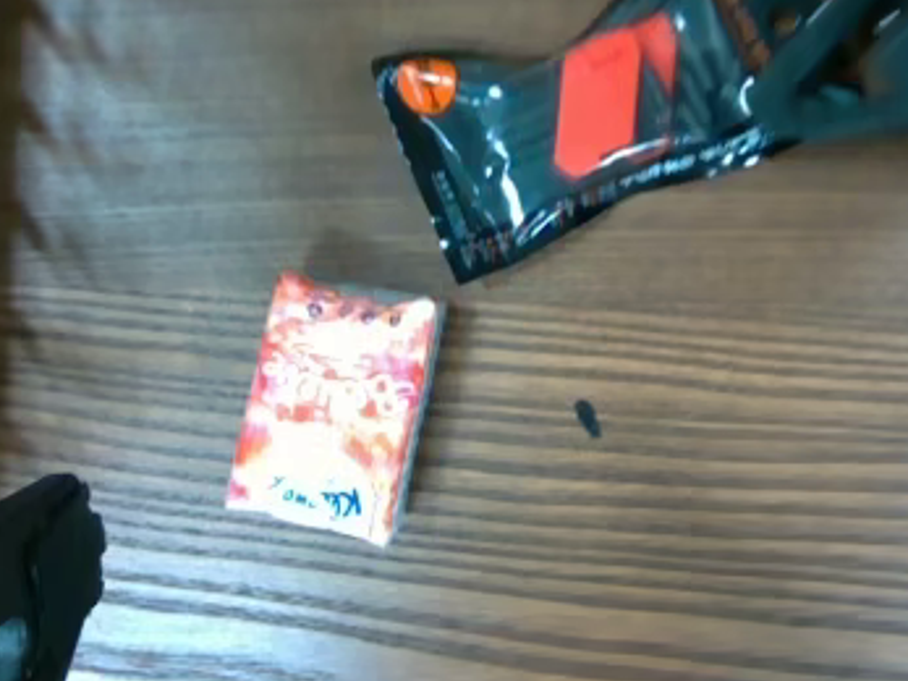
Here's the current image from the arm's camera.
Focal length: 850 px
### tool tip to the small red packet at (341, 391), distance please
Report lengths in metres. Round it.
0.16 m.

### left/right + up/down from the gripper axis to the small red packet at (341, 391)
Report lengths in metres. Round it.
0.05 m to the left and 0.08 m down.

